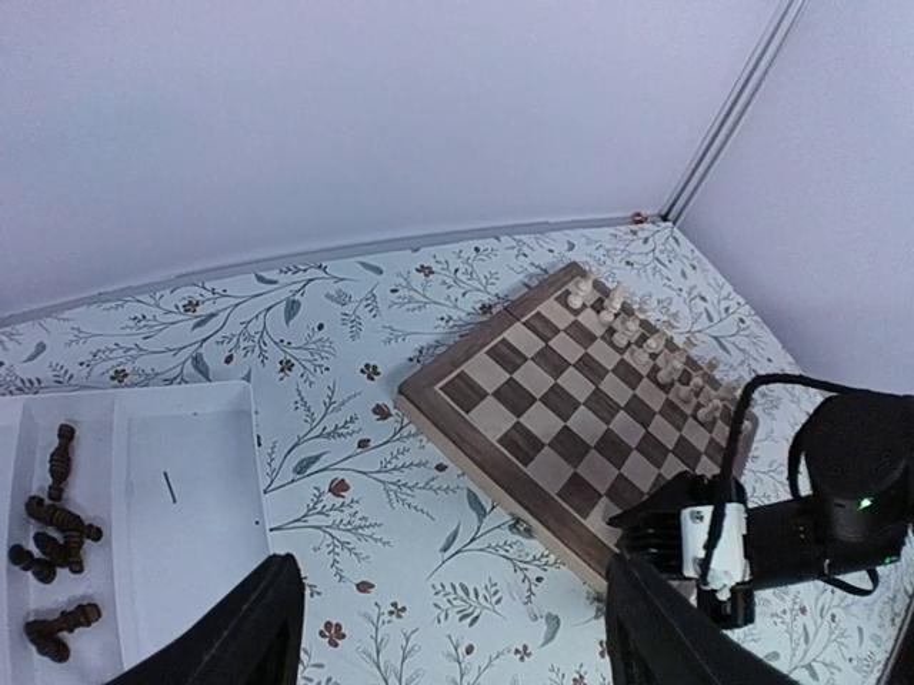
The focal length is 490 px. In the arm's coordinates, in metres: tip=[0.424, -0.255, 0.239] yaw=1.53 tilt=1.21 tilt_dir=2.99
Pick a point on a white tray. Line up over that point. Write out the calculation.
White tray: pixel (202, 535)
Spot straight below the gripper: (351, 656)
Offset right in the image ~ -0.109 m
Offset up in the image ~ 0.064 m
Image right, in the arm's axes = (cos(yaw), sin(yaw)) = (cos(1.53), sin(1.53)) = (0.041, 0.999)
Image up, in the arm's axes = (-sin(yaw), cos(yaw)) = (-0.999, 0.041)
Move = offset right * image right + offset up * image up = -0.109 * (0.041, 0.999) + 0.064 * (-0.999, 0.041) = (-0.068, -0.106) m
Goal = tip + move = (0.424, -0.255) + (-0.068, -0.106) = (0.356, -0.361) m
Distance to move = sqrt((-0.068)**2 + (-0.106)**2) = 0.126 m
Already lined up (within 0.02 m)? 0.126 >= 0.02, so no
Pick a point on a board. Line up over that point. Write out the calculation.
Board: pixel (557, 414)
Spot straight below the gripper: (351, 656)
Offset right in the image ~ 0.146 m
Offset up in the image ~ 0.195 m
Image right, in the arm's axes = (cos(yaw), sin(yaw)) = (cos(1.53), sin(1.53)) = (0.041, 0.999)
Image up, in the arm's axes = (-sin(yaw), cos(yaw)) = (-0.999, 0.041)
Move = offset right * image right + offset up * image up = 0.146 * (0.041, 0.999) + 0.195 * (-0.999, 0.041) = (-0.189, 0.154) m
Goal = tip + move = (0.424, -0.255) + (-0.189, 0.154) = (0.235, -0.101) m
Distance to move = sqrt((-0.189)**2 + 0.154**2) = 0.244 m
Already lined up (within 0.02 m)? 0.244 >= 0.02, so no
